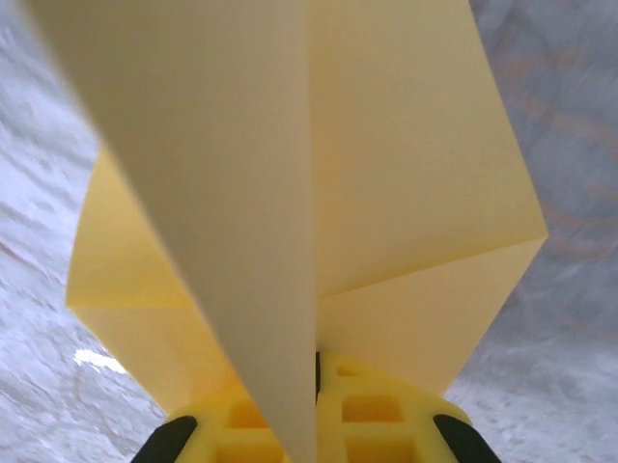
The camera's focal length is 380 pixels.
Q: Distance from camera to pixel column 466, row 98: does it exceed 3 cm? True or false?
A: True
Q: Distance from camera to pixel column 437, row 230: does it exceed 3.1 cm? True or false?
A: True
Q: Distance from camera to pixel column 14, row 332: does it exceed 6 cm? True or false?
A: True
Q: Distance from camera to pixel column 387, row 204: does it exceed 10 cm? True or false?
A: False
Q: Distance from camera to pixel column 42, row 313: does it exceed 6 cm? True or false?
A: True
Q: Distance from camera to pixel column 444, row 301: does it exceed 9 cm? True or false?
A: False
